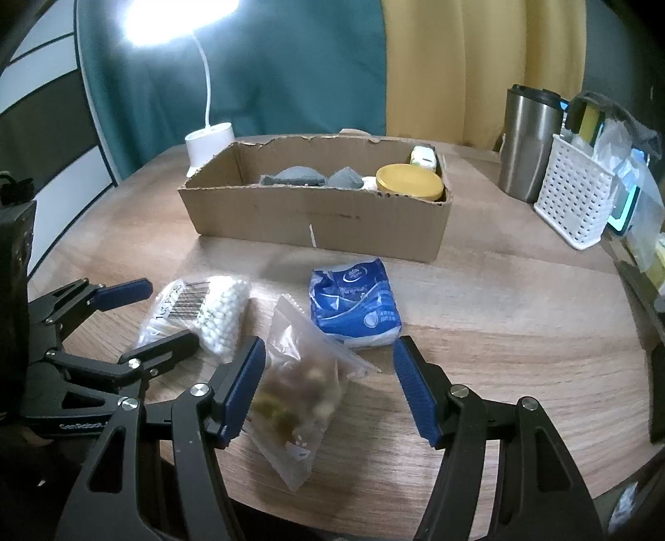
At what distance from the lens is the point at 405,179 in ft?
0.627

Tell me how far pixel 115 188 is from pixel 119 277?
1.360 feet

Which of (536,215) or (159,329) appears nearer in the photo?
(159,329)

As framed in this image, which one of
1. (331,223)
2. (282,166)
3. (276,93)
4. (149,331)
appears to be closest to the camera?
(149,331)

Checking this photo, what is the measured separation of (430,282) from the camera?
203 millimetres

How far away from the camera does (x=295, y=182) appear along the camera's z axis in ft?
0.696

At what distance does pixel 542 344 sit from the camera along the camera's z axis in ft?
0.487

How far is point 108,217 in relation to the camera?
35.2cm

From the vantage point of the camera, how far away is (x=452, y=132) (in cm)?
42.4

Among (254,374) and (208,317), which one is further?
(208,317)

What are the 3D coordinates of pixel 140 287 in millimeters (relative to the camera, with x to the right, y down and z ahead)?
(-147, 11, 166)

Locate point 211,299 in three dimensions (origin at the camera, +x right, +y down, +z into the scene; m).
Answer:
(-0.078, 0.018, 0.162)

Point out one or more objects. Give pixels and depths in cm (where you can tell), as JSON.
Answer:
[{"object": "white slotted basket", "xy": [576, 196]}, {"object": "steel tumbler", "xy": [528, 146], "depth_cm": 23.0}, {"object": "yellow-lidded jar", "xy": [410, 182], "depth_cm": 18.8}, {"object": "blue tissue pack", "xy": [353, 304], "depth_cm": 16.7}, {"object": "round wooden table", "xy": [520, 316], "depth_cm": 16.9}, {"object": "open cardboard box", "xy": [316, 221], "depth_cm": 21.0}]

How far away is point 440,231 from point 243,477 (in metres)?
0.219

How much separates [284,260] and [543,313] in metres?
0.245

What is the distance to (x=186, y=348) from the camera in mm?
131

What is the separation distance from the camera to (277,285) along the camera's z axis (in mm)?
213

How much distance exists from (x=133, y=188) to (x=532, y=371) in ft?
2.273
